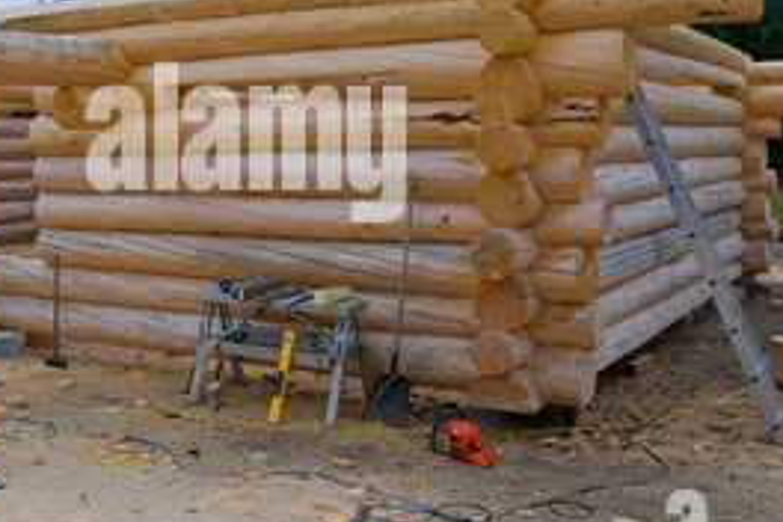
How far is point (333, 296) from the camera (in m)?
7.521
